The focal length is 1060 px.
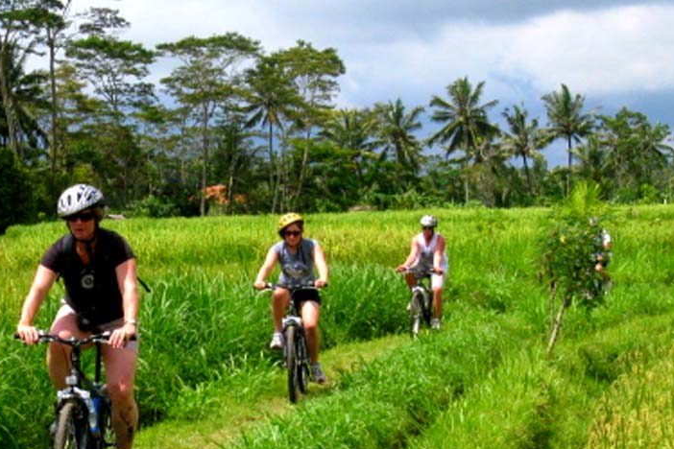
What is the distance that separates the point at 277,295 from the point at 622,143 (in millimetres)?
67237

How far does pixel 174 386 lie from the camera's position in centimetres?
960

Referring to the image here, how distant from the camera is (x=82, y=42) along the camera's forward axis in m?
48.1

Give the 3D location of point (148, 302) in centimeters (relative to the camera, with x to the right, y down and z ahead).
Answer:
(-187, 77, 1035)

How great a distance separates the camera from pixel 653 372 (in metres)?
9.93

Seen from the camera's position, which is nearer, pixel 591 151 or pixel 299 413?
pixel 299 413

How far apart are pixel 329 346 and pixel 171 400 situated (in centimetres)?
437

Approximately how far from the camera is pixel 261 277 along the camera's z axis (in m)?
9.05

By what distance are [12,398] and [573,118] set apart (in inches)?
2754

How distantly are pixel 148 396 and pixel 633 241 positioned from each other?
18.0 metres

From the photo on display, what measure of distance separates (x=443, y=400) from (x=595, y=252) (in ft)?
10.9

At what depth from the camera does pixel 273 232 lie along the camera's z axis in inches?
885

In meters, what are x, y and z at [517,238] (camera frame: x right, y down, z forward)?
(3.65, 0.29, 21.68)

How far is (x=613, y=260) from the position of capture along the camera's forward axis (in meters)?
22.4

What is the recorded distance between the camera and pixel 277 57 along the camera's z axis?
53.4 metres

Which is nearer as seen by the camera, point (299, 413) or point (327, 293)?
point (299, 413)

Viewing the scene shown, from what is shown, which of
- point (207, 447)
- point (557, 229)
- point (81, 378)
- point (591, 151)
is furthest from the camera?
point (591, 151)

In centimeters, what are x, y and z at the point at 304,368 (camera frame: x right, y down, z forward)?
(-29, 131, 956)

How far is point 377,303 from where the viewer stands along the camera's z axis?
15.0 meters

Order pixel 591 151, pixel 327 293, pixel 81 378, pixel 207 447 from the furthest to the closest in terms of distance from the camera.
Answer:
pixel 591 151, pixel 327 293, pixel 207 447, pixel 81 378

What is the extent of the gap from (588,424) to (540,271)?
3.71m

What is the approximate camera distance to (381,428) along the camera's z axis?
7.95m

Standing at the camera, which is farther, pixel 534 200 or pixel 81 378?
pixel 534 200
